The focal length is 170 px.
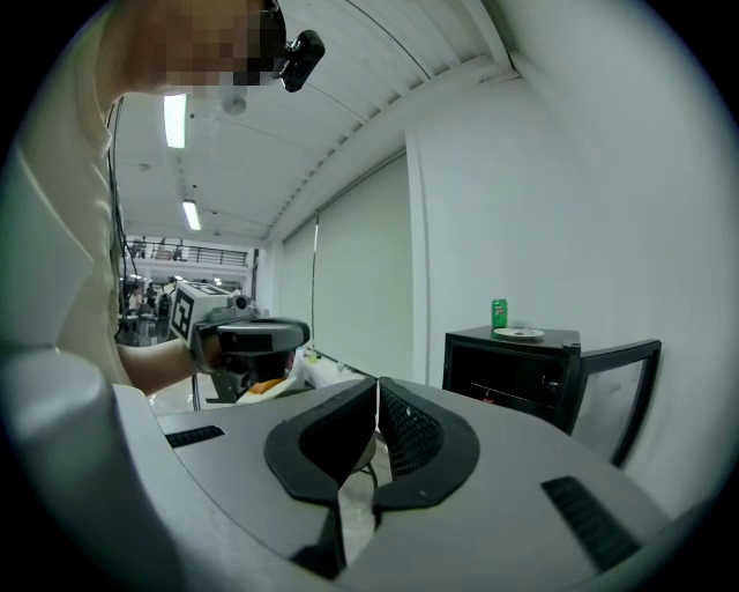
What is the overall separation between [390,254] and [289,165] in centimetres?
185.5

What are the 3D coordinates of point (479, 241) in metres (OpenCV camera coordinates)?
(0.505, -0.269, 0.768)

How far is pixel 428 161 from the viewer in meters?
0.96

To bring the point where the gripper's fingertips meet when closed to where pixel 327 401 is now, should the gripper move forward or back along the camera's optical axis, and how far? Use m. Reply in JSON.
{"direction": "back", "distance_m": 0.026}

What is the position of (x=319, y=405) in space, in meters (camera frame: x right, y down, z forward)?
(-0.029, 0.055, 0.077)

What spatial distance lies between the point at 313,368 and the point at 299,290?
1354 mm

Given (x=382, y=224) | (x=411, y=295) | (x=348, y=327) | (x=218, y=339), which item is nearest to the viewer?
(x=218, y=339)

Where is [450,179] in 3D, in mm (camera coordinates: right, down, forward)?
(429, -675, 864)

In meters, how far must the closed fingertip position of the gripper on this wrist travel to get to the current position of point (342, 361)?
1.90

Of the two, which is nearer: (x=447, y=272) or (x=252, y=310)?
(x=252, y=310)

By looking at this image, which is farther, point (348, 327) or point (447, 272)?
point (348, 327)

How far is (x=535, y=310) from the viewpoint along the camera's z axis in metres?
0.59

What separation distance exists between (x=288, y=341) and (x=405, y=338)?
3.826ft

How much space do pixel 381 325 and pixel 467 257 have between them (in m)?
0.86

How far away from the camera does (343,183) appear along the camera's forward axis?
1.87 m

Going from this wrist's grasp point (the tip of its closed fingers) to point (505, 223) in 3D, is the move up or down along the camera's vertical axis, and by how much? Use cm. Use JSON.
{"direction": "up", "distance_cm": 39.1}

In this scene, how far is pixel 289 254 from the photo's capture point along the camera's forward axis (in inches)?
124.69

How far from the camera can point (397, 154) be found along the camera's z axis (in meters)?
1.35

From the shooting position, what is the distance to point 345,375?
5.407 ft

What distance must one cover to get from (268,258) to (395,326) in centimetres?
383.1

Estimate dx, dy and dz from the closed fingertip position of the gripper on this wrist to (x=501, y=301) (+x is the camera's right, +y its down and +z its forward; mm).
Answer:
(489, -32, 487)

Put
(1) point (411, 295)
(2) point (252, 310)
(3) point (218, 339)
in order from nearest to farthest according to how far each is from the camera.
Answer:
1. (3) point (218, 339)
2. (2) point (252, 310)
3. (1) point (411, 295)

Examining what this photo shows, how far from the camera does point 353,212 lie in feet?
5.80

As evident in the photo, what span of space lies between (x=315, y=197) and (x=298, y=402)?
2645mm

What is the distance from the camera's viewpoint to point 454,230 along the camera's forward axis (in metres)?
0.86

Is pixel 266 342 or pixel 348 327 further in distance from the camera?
pixel 348 327

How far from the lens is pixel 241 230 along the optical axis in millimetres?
3221
